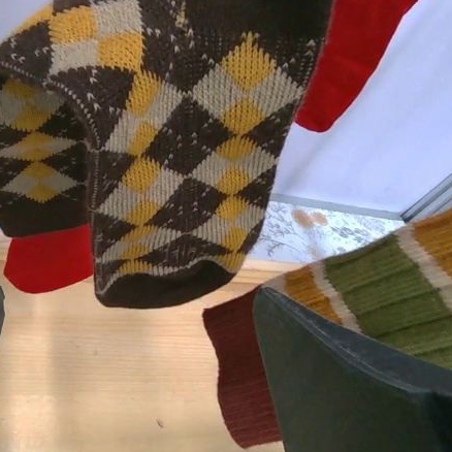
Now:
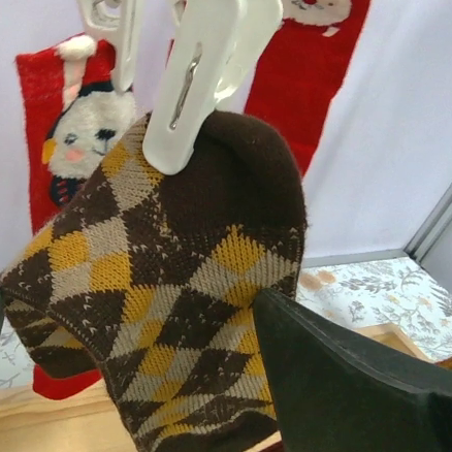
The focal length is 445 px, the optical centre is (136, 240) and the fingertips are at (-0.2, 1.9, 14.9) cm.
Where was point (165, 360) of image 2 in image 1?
[149, 177]
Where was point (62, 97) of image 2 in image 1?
out of view
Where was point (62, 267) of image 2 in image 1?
[65, 41]
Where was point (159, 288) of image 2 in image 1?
[164, 86]
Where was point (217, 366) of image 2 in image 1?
[193, 200]
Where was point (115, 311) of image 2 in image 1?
[121, 92]
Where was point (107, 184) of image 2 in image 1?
out of view
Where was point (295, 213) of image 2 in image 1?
[320, 20]
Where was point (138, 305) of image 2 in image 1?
[143, 96]
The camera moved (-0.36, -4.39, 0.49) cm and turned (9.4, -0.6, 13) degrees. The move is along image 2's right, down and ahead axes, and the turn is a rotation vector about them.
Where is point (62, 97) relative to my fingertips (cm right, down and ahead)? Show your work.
In image 1: out of view, so can't triangulate
Depth ≈ 17.6 cm
Right of the camera = (x - centre x) · depth / focal length = (62 - 136) · 17.6 / 445 = -2.9 cm
Down from the camera = (y - centre y) · depth / focal length = (97 - 240) · 17.6 / 445 = -5.7 cm
Offset = (right, down, depth) - fingertips = (-2.9, -5.7, 17.6) - (-0.2, 1.9, 14.9) = (-2.7, -7.6, 2.7) cm
Would closing now pinch that exact spot? no
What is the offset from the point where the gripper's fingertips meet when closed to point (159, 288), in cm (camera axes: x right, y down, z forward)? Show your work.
In image 1: (164, 86)
Lens distortion: small
Without the rotation = (164, 86) rotated by (-9.4, 0.6, -13) degrees = (142, 161)
Shift in y = 161 - 288 = -127 px
Pixels from centre = 161 - 240 = -79 px
Depth = (focal length · move down - pixels from centre · move ahead) / shift = (445 · (-4.39) - (-79) · 0.49) / (-127) = (-1953.55 - (-38.71)) / (-127) = -1914.84 / (-127) = 15.1 cm
Right of the camera = (x - centre x) · depth / focal length = (159 - 136) · 15.1 / 445 = 0.8 cm
Down from the camera = (y - centre y) · depth / focal length = (288 - 240) · 15.1 / 445 = 1.6 cm
Offset = (right, down, depth) - fingertips = (0.8, 1.6, 15.1) - (-0.2, 1.9, 14.9) = (1.0, -0.3, 0.2) cm
Would closing now pinch that exact spot? yes
